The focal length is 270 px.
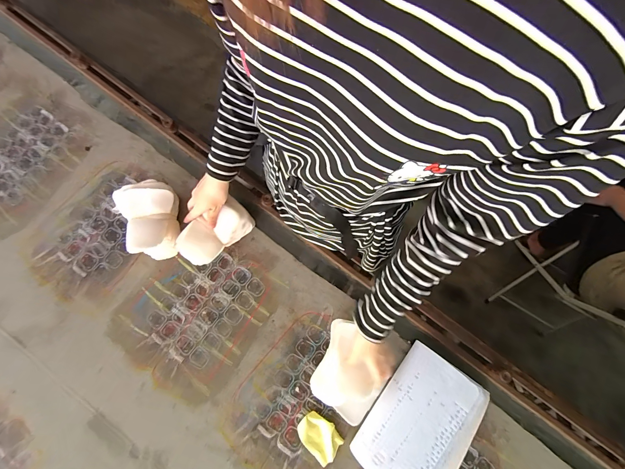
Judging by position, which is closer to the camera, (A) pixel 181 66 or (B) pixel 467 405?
(B) pixel 467 405

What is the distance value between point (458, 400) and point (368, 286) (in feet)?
0.870

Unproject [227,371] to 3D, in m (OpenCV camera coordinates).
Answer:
(-0.180, 0.292, 0.584)

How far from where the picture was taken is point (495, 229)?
32.4 centimetres

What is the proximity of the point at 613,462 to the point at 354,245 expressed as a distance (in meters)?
0.658

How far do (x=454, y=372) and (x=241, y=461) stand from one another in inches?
18.16

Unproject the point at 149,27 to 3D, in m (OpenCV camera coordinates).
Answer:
(-1.002, -1.270, 1.688)

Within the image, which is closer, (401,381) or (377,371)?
(377,371)

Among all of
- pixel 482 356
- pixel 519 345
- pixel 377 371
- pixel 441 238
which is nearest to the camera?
pixel 441 238

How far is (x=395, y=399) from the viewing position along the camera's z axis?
0.542 meters

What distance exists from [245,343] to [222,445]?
7.79 inches

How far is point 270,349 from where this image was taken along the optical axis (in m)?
0.598

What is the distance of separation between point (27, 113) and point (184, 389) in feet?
2.596

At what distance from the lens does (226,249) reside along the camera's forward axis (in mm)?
632

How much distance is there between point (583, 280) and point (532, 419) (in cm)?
62.6

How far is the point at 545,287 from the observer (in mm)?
1425

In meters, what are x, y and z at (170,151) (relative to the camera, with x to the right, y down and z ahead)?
(-0.355, -0.208, 0.687)

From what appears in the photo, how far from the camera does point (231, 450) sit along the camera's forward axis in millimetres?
557

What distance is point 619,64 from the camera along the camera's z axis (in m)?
0.145

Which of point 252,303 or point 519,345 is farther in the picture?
point 519,345

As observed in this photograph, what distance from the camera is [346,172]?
0.276 metres

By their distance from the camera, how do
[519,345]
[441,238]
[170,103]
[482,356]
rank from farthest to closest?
1. [170,103]
2. [519,345]
3. [482,356]
4. [441,238]

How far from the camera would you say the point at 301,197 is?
432 mm
